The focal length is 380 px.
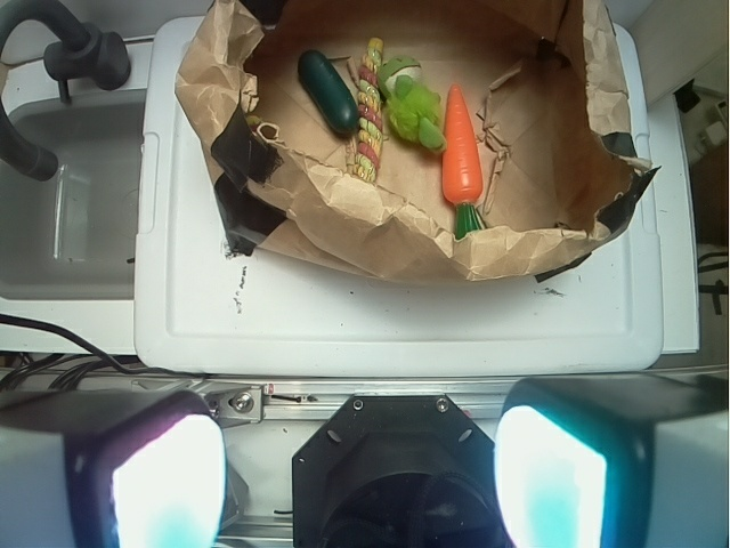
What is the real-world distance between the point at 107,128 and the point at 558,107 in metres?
0.383

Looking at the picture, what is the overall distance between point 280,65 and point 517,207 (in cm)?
21.8

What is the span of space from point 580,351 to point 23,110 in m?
0.545

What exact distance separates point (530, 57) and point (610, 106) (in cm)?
12.6

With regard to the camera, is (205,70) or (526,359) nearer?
(205,70)

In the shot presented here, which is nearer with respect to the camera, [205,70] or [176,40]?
[205,70]

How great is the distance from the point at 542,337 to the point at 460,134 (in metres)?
0.167

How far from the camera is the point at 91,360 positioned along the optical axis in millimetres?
310

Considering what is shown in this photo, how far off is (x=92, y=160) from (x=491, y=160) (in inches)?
13.76

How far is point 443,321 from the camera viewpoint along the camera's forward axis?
28.6cm

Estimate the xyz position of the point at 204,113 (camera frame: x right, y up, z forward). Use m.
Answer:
(-0.077, 0.090, 0.200)

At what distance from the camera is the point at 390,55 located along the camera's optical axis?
0.296 meters

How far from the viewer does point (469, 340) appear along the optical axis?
0.935ft

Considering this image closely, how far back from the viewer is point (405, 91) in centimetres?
26.6

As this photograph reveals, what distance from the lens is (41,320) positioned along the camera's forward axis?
1.026ft

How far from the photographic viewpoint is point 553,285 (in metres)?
0.290

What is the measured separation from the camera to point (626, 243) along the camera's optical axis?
293mm

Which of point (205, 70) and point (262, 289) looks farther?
point (262, 289)

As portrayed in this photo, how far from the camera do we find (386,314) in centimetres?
28.7

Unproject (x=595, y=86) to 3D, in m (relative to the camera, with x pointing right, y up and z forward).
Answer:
(0.133, 0.103, 0.189)

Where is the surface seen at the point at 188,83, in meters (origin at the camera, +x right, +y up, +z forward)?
(-0.089, 0.110, 0.204)
